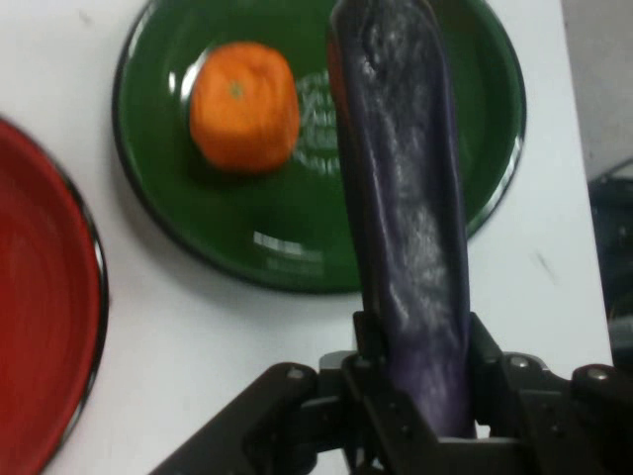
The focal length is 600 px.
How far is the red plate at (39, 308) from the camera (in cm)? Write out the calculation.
Actual span: about 14.2 cm
Opposite edges: (54, 161), (54, 455)
Span in pixels = 455 - 161 = 294 px
Distance from the camera = focal length * actual span / span in pixels = 600 * 14.2 / 294 = 29.0 cm
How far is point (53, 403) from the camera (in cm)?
30.2
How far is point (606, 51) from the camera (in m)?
1.109
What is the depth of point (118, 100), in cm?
32.4
